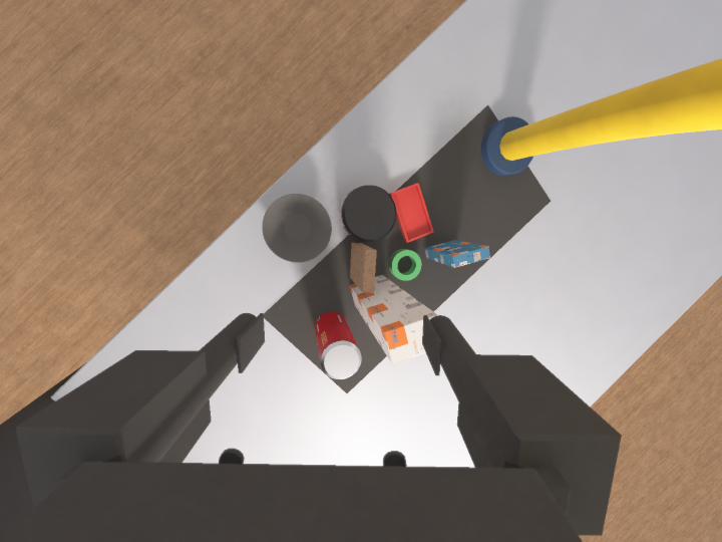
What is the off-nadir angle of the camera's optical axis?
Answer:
~15 deg
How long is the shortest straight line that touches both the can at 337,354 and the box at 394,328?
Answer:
~2.6 centimeters
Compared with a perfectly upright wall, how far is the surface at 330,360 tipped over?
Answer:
~89 deg
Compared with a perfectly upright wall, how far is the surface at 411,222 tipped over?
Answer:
~90 deg
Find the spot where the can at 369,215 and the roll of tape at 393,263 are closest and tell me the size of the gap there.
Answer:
~3.8 centimeters
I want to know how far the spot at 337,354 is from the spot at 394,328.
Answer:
~11.5 centimeters
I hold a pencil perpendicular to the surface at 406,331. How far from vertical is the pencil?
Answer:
~1 deg
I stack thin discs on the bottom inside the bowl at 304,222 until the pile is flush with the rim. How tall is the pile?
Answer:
~3.6 centimeters
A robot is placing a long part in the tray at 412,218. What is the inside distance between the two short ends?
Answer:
~7.7 centimeters
